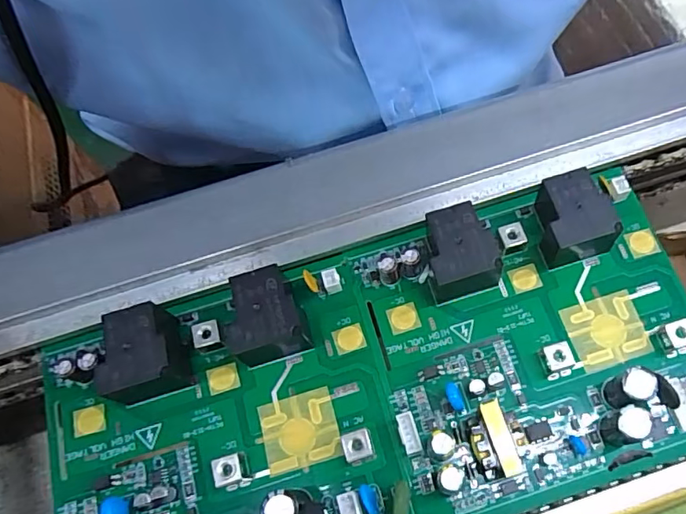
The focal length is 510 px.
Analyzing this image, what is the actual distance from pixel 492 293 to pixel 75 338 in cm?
17.3

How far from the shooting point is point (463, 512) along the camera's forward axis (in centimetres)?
17.2

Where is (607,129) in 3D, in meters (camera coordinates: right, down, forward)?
(0.117, -0.056, 0.219)

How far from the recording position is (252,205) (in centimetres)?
23.0

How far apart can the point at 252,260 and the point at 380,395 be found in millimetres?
79

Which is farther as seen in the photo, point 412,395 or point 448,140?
point 448,140

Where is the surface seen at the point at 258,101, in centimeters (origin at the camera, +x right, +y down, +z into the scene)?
(-3.4, -6.7, 24.6)

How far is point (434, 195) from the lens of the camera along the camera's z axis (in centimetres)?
22.1

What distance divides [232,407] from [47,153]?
0.578 m

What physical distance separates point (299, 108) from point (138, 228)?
0.087 metres

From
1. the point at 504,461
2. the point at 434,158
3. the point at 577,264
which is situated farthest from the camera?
the point at 434,158

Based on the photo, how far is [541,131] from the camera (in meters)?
0.220

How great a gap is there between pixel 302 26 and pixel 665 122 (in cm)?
15.9

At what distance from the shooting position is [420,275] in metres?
0.215

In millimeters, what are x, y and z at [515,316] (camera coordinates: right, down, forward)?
(71, 25, 200)

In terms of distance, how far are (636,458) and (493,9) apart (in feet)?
0.651

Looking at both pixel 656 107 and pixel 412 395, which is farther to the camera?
pixel 656 107

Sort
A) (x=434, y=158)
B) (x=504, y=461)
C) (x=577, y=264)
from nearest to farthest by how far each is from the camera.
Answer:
(x=504, y=461), (x=577, y=264), (x=434, y=158)

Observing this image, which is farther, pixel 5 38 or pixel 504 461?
pixel 5 38

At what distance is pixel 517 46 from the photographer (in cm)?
24.6

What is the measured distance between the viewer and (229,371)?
21.2 cm

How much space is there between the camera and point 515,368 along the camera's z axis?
19.1cm

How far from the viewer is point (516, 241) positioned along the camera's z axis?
206 mm
